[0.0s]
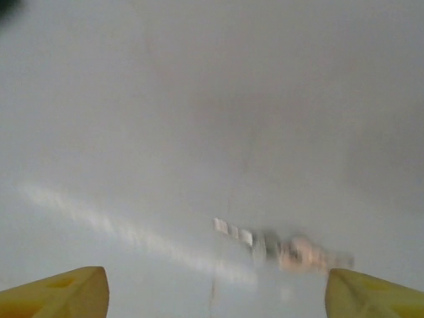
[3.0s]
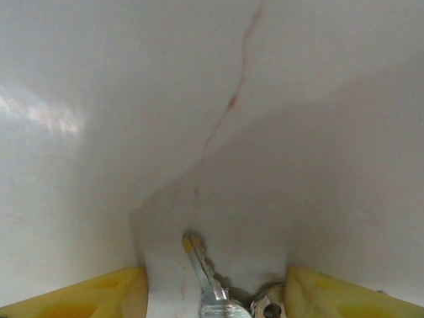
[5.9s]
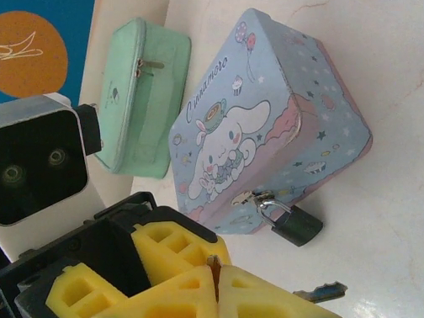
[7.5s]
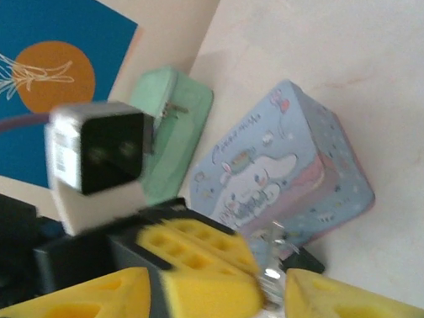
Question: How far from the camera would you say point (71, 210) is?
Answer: 6.4 in

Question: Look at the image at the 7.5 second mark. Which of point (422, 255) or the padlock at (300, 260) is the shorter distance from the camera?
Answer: Point (422, 255)

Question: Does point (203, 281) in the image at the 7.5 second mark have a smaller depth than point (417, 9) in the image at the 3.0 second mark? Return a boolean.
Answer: False

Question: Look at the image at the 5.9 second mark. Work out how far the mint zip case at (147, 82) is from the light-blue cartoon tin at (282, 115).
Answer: 13.2 in

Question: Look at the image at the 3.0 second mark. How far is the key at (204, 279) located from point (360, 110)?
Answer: 2.3 in

